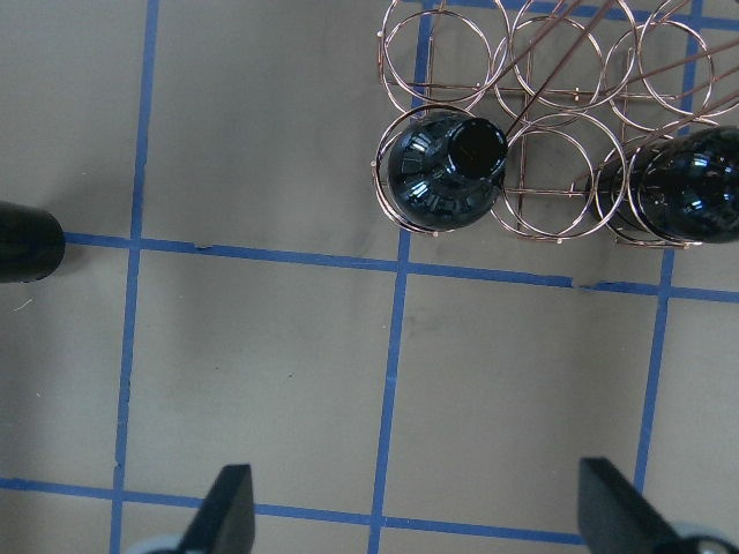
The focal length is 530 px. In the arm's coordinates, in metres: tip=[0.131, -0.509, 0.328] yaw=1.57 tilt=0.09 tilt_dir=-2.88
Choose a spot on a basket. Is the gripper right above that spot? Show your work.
Basket: pixel (544, 81)
Spot straight below the gripper: (395, 338)
Offset right in the picture ≈ 0.136 m
Offset up in the picture ≈ 0.227 m
Picture right, in the arm's axes = (cos(yaw), sin(yaw)) = (cos(1.57), sin(1.57)) = (0.001, 1.000)
Picture up, in the arm's axes = (-sin(yaw), cos(yaw)) = (-1.000, 0.001)
Move = offset right × picture right + offset up × picture up = 0.136 × (0.001, 1.000) + 0.227 × (-1.000, 0.001) = (-0.227, 0.136) m
Target = tip + move = (0.131, -0.509) + (-0.227, 0.136) = (-0.096, -0.373) m
Length of the move = √((-0.227)² + 0.136²) = 0.265 m
Lined up (within 0.02 m)? 0.265 ≥ 0.02, so no
